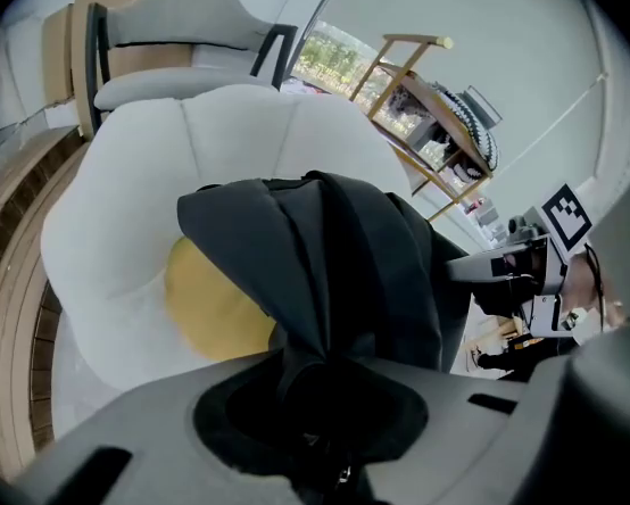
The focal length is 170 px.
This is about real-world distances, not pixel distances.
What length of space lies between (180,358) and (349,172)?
60.5cm

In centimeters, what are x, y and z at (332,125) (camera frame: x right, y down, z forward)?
(4.7, -32.5, 39.0)

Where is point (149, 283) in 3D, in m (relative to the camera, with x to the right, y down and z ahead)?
(-0.338, 0.058, 0.261)

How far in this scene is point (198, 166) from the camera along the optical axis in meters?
0.297

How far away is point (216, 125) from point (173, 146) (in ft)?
0.304

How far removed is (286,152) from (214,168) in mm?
172

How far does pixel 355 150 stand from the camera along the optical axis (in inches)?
17.15

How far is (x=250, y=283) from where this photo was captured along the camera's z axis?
8.0 centimetres

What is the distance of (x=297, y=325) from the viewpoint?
0.078m

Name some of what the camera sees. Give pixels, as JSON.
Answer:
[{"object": "wooden shelf", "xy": [420, 114]}, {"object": "white seat", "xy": [124, 192]}]

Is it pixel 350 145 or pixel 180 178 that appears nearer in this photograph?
pixel 180 178

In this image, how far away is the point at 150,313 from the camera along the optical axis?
24.9 cm

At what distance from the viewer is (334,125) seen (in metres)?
0.391

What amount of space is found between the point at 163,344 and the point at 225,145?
1.405 ft

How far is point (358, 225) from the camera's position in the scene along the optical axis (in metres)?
0.103

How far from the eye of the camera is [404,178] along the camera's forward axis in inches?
20.23

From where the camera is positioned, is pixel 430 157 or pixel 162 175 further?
pixel 430 157

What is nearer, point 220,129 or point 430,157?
point 220,129
